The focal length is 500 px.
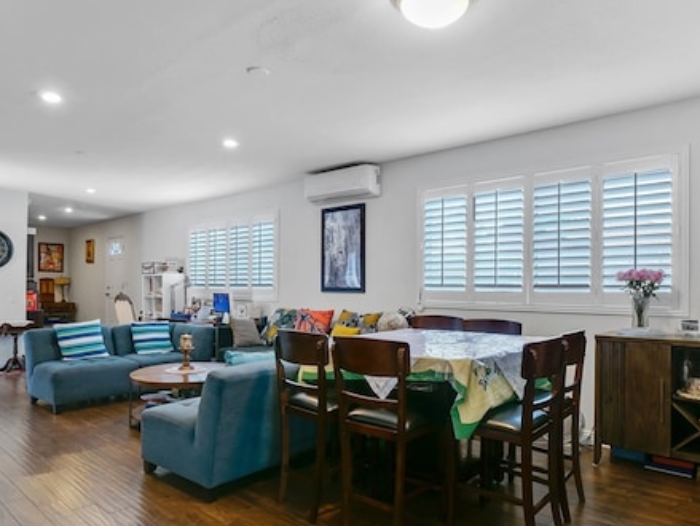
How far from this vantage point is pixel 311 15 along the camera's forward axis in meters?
2.61

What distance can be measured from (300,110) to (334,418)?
2413 mm

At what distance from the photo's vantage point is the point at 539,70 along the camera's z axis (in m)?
3.17

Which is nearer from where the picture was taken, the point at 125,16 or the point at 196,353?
the point at 125,16

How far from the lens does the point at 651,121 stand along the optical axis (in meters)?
3.73

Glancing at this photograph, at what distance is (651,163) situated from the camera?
369 cm

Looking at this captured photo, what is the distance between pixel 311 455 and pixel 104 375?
9.28 feet

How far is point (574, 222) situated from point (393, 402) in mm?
2590

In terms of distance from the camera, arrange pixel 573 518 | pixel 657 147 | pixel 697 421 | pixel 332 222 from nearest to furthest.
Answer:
pixel 573 518, pixel 697 421, pixel 657 147, pixel 332 222

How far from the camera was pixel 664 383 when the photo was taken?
10.4 feet

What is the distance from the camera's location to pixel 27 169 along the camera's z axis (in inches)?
242

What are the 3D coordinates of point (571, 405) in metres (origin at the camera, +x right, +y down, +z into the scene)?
(1.18, 0.76, 2.58)

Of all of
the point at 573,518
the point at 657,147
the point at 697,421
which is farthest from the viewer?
the point at 657,147

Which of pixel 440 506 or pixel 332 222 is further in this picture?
pixel 332 222

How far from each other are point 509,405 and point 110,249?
955 centimetres

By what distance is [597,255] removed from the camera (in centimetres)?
391

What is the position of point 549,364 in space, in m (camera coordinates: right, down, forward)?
(0.91, 0.47, 2.25)

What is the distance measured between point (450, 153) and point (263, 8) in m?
2.75

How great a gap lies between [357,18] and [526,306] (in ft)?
9.03

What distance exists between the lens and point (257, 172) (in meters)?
6.13

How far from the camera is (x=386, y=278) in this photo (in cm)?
541

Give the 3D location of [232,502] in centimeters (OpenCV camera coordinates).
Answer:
(-66, 136, 280)
